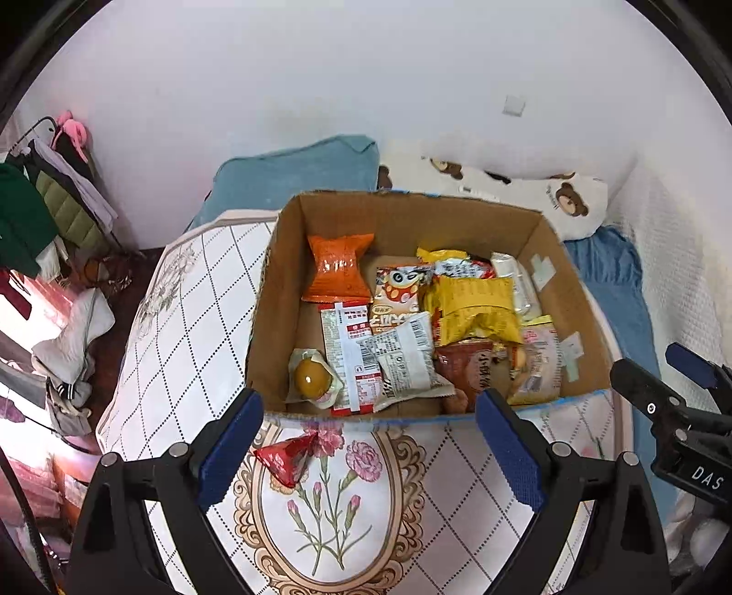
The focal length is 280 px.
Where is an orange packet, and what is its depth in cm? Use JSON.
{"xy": [339, 282], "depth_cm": 30.9}
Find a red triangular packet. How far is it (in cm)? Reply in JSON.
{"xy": [286, 459], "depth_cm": 22.5}
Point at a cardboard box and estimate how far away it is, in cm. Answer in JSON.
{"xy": [402, 222], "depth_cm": 31.8}
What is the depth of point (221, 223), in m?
0.402
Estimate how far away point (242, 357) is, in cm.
28.7
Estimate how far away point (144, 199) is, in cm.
110.7
